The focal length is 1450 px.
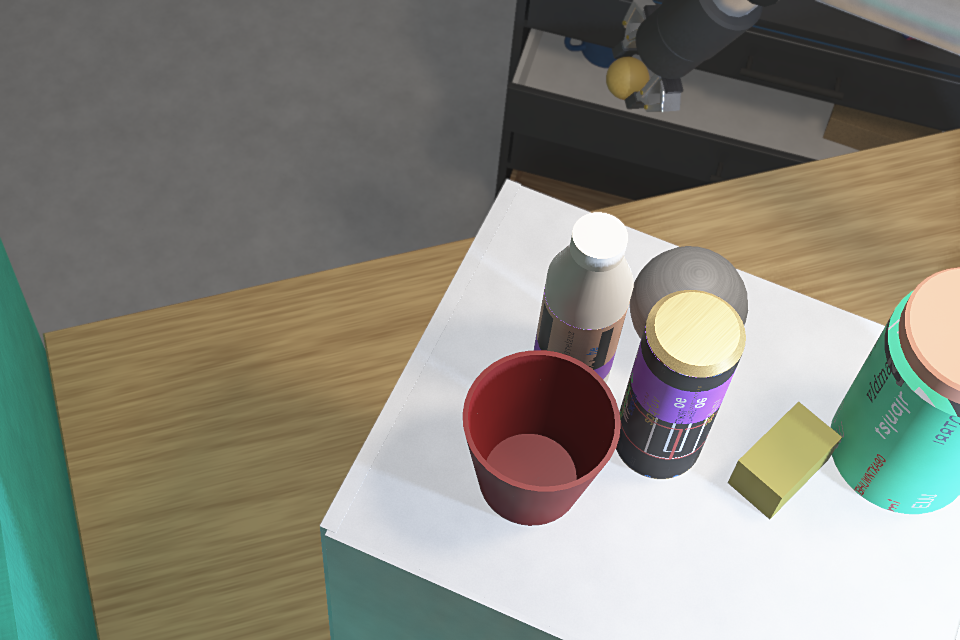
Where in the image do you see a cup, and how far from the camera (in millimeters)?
(538, 433), 868 millimeters

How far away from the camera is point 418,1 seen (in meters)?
2.792

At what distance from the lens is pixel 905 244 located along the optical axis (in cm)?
146.7

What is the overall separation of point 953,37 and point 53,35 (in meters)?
2.001

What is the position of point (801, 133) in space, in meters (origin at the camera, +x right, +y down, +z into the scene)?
(0.489, -0.283, 2.208)

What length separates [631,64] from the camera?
141.8cm

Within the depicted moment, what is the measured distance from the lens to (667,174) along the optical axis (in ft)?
7.654

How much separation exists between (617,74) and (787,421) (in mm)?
642

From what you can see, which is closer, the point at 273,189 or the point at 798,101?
the point at 798,101

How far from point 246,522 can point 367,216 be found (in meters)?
1.304

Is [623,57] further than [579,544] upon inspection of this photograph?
Yes

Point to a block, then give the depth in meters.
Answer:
(784,460), 0.839 meters

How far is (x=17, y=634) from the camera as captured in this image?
0.835 m

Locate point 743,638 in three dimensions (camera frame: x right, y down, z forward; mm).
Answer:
(148, 179, 815)

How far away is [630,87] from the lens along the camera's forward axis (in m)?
1.418

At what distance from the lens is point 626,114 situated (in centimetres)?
208.5

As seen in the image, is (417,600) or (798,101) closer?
(417,600)

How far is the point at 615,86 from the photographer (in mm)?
1422

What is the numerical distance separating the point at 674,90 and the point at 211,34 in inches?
61.14
